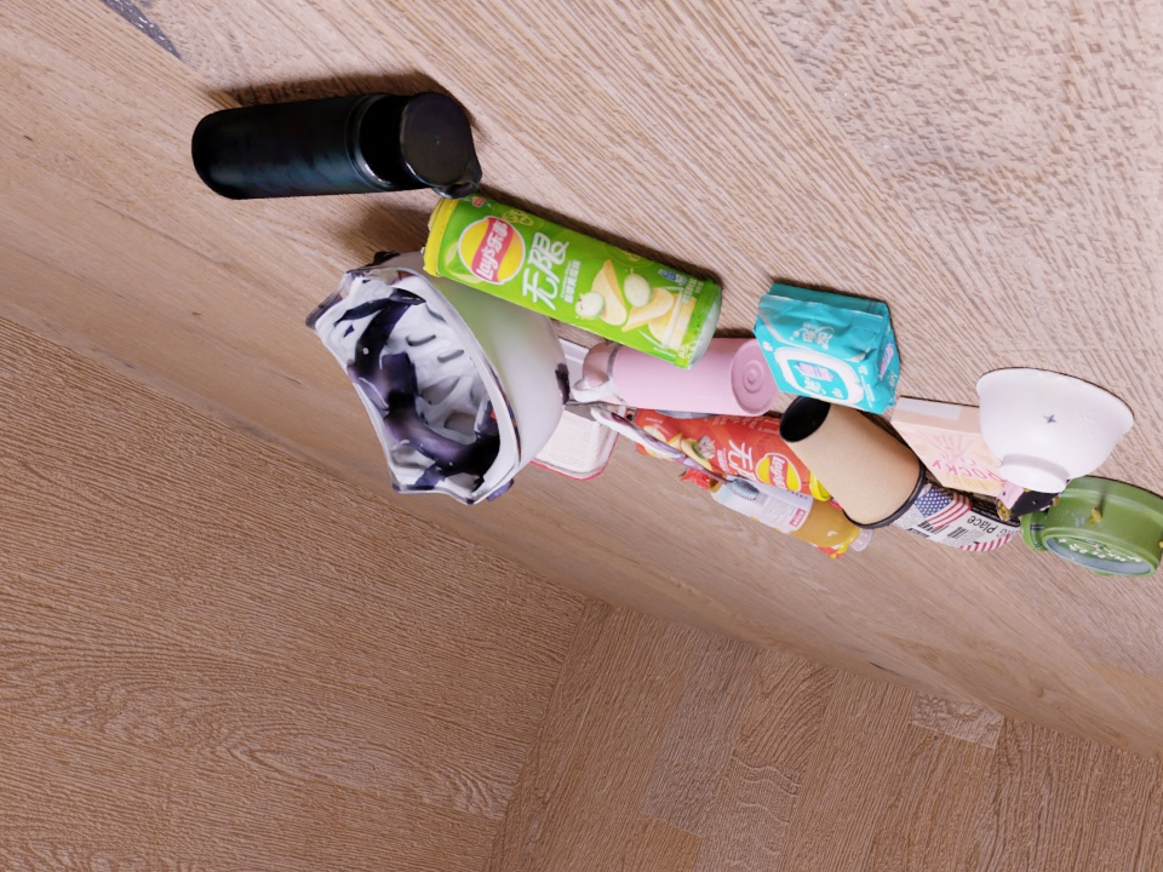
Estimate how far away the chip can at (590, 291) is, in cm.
84.1
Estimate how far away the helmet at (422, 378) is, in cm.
98.1
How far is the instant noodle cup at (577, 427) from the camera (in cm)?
115.3
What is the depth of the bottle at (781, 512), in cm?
121.0
